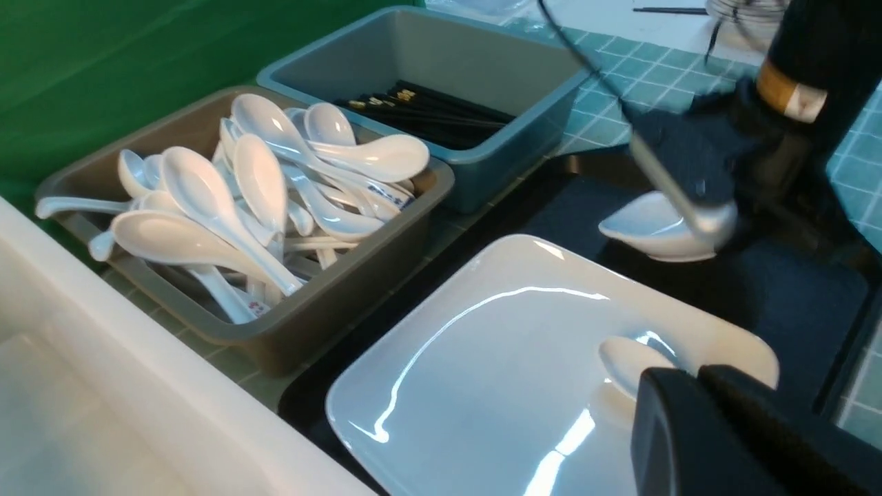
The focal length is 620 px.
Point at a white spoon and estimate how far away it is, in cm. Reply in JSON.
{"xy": [630, 357], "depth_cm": 43.6}
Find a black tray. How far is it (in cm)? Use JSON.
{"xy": [792, 303], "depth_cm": 47.3}
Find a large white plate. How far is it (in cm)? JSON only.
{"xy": [496, 373], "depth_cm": 44.3}
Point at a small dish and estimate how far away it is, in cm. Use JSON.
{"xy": [645, 231], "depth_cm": 47.5}
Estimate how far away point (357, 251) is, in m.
0.436
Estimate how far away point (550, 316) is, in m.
0.477
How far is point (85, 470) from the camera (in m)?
0.422
